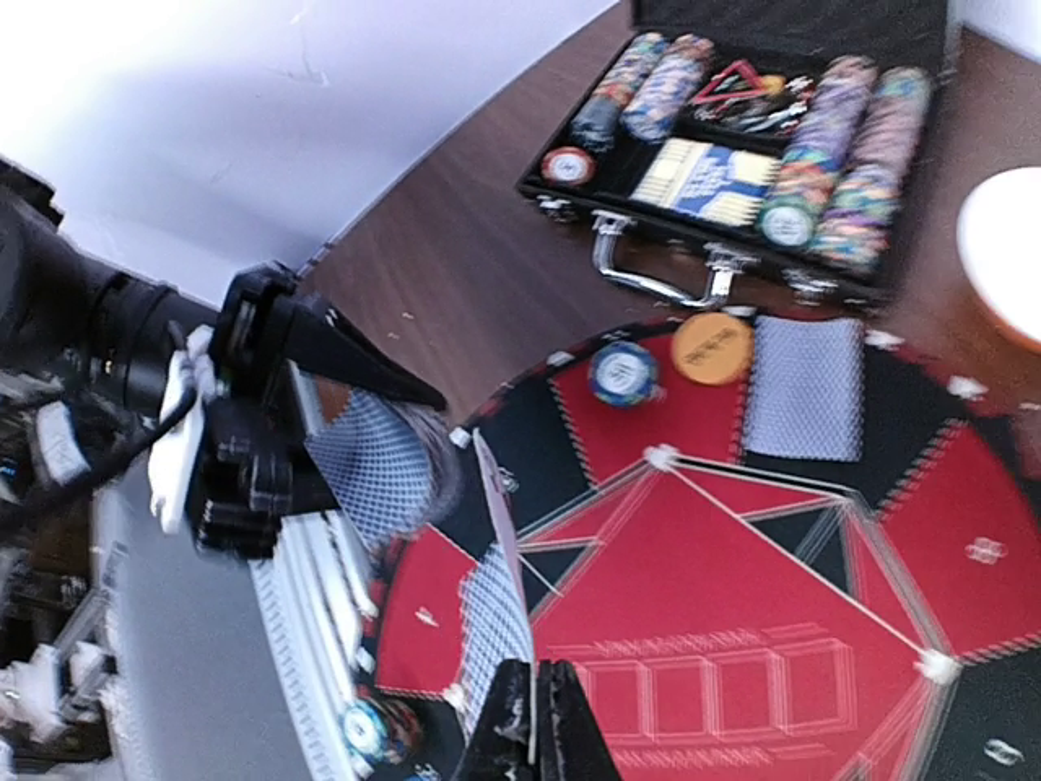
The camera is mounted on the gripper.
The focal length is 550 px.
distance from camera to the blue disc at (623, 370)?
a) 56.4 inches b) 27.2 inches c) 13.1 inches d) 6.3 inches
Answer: c
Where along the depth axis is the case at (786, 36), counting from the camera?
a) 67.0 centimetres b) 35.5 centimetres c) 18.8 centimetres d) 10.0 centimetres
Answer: b
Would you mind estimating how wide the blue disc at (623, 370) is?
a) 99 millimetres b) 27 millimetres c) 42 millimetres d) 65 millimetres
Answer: c
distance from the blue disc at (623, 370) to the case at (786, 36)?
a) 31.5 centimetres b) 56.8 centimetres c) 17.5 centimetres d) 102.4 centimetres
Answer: a
